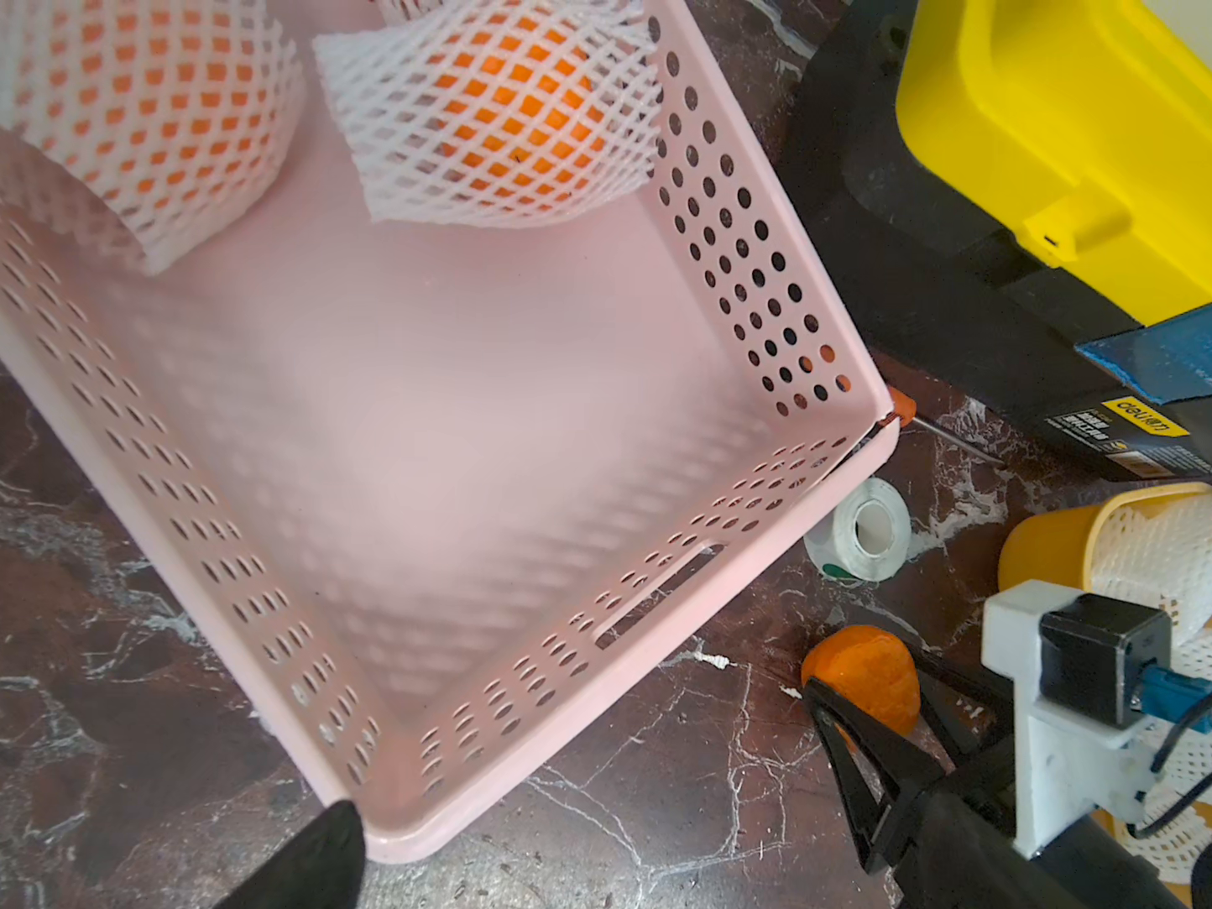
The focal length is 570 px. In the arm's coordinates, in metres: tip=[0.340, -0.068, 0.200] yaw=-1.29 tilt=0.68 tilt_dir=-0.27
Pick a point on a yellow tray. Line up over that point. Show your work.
Yellow tray: pixel (1048, 543)
Spot straight below the gripper: (489, 659)
Offset right in the picture ≈ 0.325 m
Offset up in the picture ≈ 0.051 m
Picture right, in the arm's axes = (cos(yaw), sin(yaw)) = (cos(-1.29), sin(-1.29)) = (0.277, -0.961)
Picture up, in the arm's axes = (-sin(yaw), cos(yaw)) = (0.961, 0.277)
Move = offset right * picture right + offset up * picture up = 0.325 * (0.277, -0.961) + 0.051 * (0.961, 0.277) = (0.139, -0.298) m
Goal = tip + move = (0.340, -0.068) + (0.139, -0.298) = (0.479, -0.366) m
Length of the move = sqrt(0.139^2 + (-0.298)^2) = 0.329 m
Lined up before the move (within 0.02 m)? 0.329 >= 0.02, so no
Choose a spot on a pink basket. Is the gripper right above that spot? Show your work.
Pink basket: pixel (416, 442)
Spot straight below the gripper: (489, 659)
Offset right in the picture ≈ -0.034 m
Offset up in the picture ≈ 0.091 m
Picture right, in the arm's axes = (cos(yaw), sin(yaw)) = (cos(-1.29), sin(-1.29)) = (0.277, -0.961)
Picture up, in the arm's axes = (-sin(yaw), cos(yaw)) = (0.961, 0.277)
Move = offset right * picture right + offset up * picture up = -0.034 * (0.277, -0.961) + 0.091 * (0.961, 0.277) = (0.078, 0.058) m
Goal = tip + move = (0.340, -0.068) + (0.078, 0.058) = (0.418, -0.010) m
Length of the move = sqrt(0.078^2 + 0.058^2) = 0.097 m
Lined up (within 0.02 m)? 0.097 >= 0.02, so no
